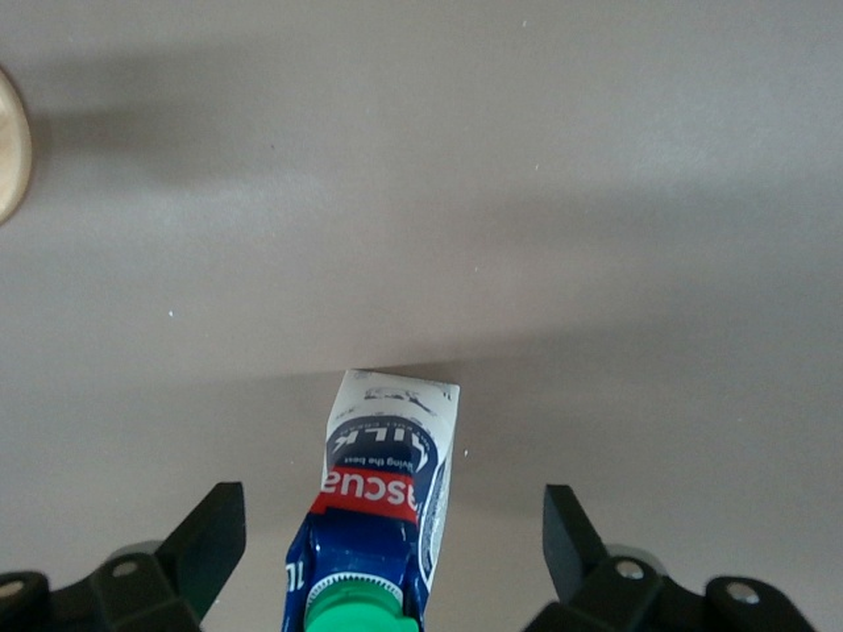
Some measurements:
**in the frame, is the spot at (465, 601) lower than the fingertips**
Yes.

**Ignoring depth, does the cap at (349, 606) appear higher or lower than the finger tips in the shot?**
In the shot, the cap at (349, 606) appears lower than the finger tips.

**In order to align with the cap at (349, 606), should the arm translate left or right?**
Left, as far as I can tell.

